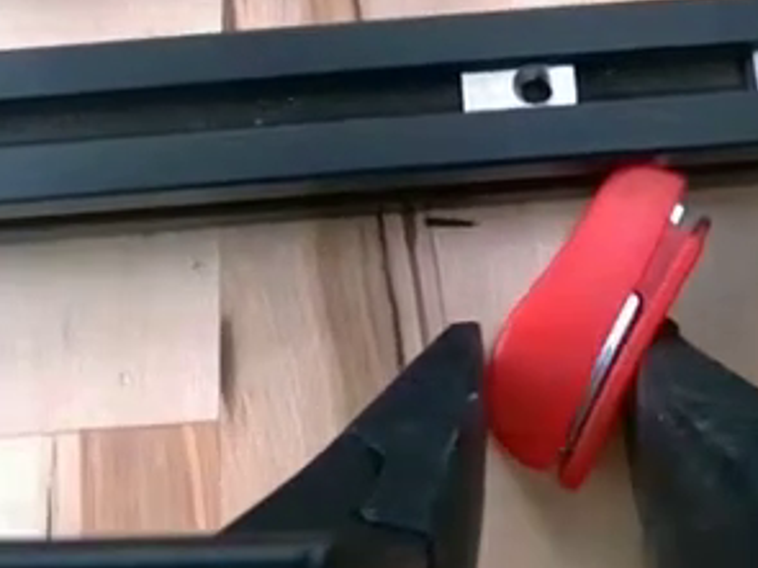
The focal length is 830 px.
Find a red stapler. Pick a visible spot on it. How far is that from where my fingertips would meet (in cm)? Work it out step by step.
Where the fingertips would meet: pixel (564, 352), depth ≈ 10.9 cm
Red stapler: pixel (594, 304), depth ≈ 10.0 cm
Ahead = object depth - fingertip depth = 10.0 - 10.9 = -0.9 cm
Right of the fingertips ≈ 0.3 cm
Down from the fingertips ≈ -0.7 cm
Straight-line distance = sqrt(ahead^2 + right^2 + down^2) = sqrt((-0.9)^2 + 0.3^2 + (-0.7)^2) = 1.2 cm
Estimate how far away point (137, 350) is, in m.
0.113
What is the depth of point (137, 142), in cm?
10.2
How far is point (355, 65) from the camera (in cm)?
10.3
